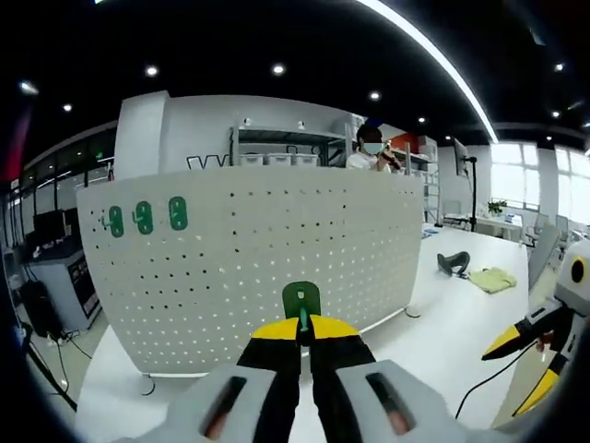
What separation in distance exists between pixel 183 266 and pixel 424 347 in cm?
50.9

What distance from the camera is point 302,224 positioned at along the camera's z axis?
30.2cm

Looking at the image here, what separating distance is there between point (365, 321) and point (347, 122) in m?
2.912

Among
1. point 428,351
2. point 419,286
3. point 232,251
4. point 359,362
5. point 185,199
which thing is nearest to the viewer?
point 359,362

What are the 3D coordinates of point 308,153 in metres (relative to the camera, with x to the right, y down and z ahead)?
(0.133, -1.133, 2.920)

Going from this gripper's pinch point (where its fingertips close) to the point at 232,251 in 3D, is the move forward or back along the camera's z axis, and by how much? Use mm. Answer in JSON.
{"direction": "forward", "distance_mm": 139}

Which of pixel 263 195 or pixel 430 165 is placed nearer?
pixel 263 195

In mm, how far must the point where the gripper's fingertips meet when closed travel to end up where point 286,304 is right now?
7

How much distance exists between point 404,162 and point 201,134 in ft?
12.405

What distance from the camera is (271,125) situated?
261.0 cm

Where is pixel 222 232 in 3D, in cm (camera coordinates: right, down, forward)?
(-10.6, 0.8, 25.3)

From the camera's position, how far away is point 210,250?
250 mm

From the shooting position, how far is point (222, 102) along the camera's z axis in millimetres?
2244

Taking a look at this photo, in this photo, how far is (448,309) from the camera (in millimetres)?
426

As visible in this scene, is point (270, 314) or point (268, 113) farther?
point (268, 113)

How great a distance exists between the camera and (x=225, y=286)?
0.875 feet

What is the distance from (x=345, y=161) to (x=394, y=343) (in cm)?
297.7

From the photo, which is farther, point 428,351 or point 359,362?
point 428,351

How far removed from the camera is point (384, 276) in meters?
0.408

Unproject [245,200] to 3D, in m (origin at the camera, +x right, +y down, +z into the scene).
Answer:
(-0.074, -0.035, 0.259)

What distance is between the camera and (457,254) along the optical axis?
26.70 inches

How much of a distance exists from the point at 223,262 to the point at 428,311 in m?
0.560

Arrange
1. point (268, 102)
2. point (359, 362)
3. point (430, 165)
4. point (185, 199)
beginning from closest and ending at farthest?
point (359, 362) → point (185, 199) → point (268, 102) → point (430, 165)

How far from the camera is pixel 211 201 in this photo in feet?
0.788

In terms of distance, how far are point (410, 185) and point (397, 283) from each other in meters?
0.247

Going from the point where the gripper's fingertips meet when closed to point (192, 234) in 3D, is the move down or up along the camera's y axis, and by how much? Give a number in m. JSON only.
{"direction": "up", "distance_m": 0.038}

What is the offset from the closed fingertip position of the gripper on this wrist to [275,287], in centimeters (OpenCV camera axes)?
(-3.7, 4.8, 17.5)
